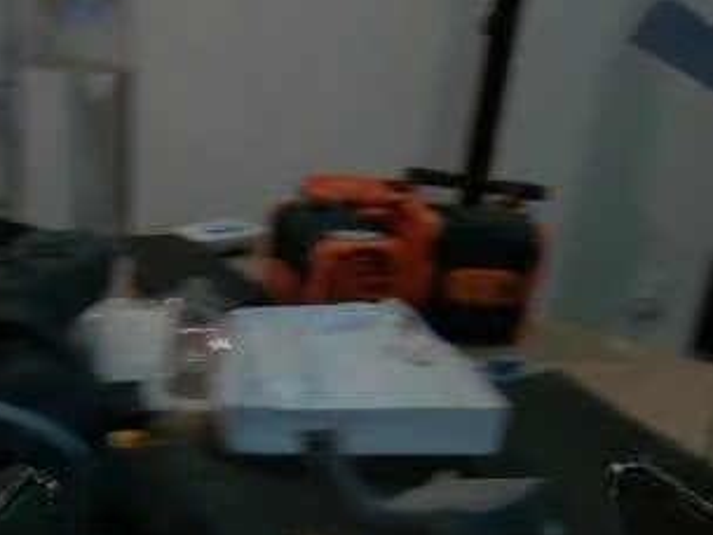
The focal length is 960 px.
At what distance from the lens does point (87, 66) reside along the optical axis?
601 mm

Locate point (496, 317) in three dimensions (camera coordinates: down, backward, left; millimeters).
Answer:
(35, -656, -94)

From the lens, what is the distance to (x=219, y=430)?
0.439 meters

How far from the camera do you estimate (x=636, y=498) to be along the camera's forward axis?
0.102 m

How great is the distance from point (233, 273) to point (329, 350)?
0.224m

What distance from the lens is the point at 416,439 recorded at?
426mm

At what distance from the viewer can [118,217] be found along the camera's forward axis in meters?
0.646

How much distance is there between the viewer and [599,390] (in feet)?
2.015

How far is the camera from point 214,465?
0.404 m

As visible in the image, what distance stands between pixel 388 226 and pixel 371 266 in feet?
0.154

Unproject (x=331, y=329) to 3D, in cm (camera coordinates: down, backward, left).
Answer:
(3.5, -53.7, 1.3)

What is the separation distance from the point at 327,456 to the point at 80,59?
1.133ft

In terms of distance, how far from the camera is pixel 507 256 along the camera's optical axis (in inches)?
25.55

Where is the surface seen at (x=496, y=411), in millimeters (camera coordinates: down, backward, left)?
(65, -434, -63)

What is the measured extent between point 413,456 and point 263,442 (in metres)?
0.067

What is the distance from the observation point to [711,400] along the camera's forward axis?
0.628 metres
